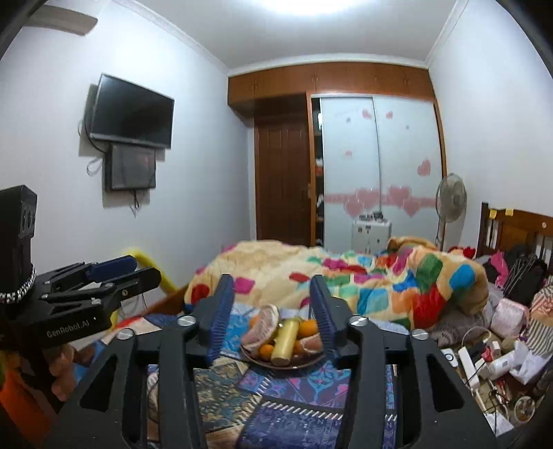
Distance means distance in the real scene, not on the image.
Going straight from the spot at (186, 290) to the spot at (273, 80) covers 2.41 m.
The depth of the spot at (186, 290) is 0.91 m.
Checking the spot at (307, 226) against the spot at (145, 202), the one with less depth is the spot at (145, 202).
Seen from the camera, the spot at (279, 125) lies at a depth of 2.78 m.
Measured from the camera, the spot at (304, 98) sits behind the spot at (233, 350) by 1.76 m.
The depth of the spot at (273, 80) is 2.10 m.
